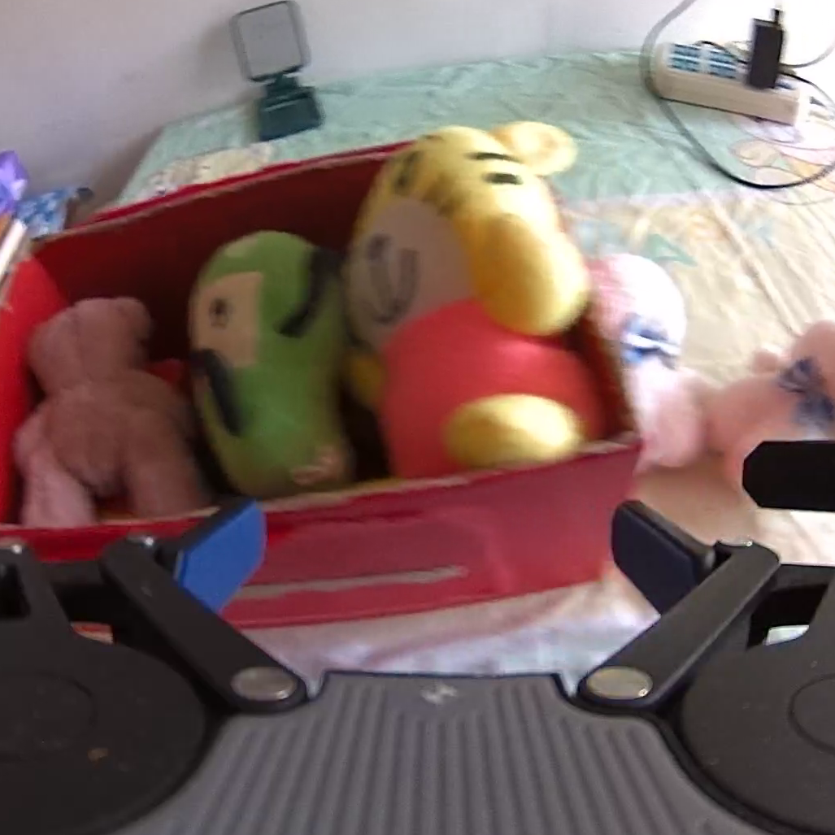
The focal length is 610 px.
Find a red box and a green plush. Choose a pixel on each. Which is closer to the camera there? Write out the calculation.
Red box: at (382, 548), depth ≈ 21.0 cm
Green plush: at (264, 302), depth ≈ 25.2 cm
Compare the depths: 21.0 < 25.2
Closer: red box
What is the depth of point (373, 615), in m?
0.267
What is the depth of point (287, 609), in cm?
25.0
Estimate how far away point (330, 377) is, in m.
0.258
